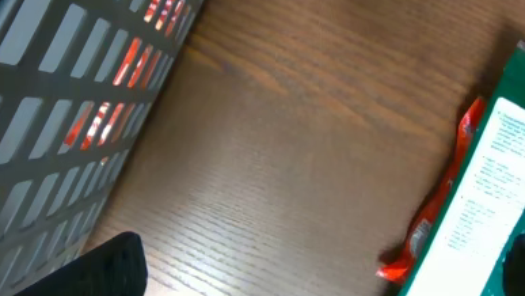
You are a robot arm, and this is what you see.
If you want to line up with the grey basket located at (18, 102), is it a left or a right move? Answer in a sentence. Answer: From the hand's current position, the grey basket located at (18, 102) is to the left.
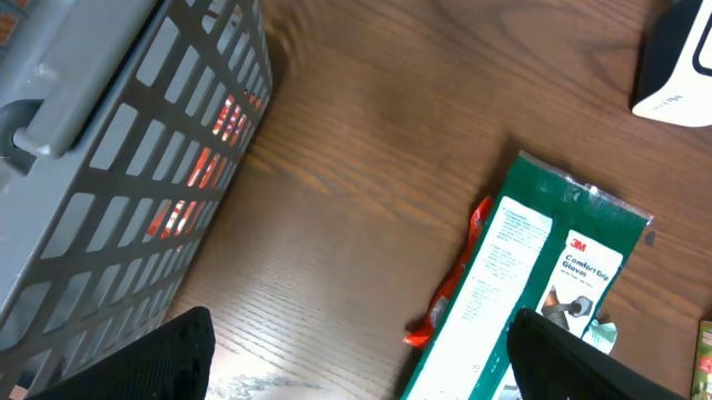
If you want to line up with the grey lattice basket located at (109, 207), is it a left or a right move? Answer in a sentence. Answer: From the hand's current position, the grey lattice basket located at (109, 207) is to the left.
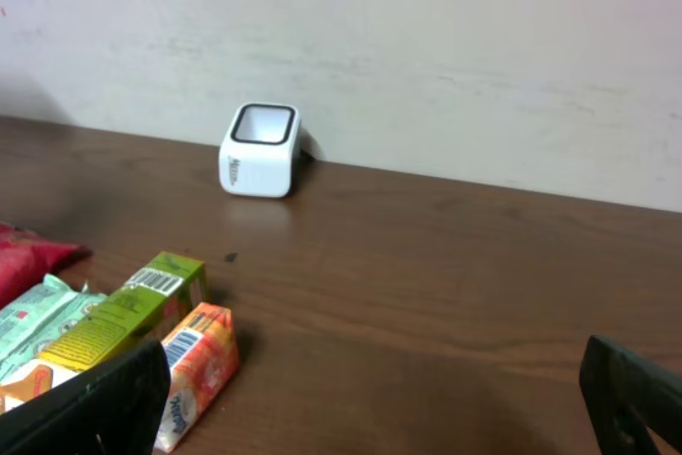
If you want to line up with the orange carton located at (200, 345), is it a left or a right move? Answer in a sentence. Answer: From the hand's current position, the orange carton located at (200, 345) is to the left.
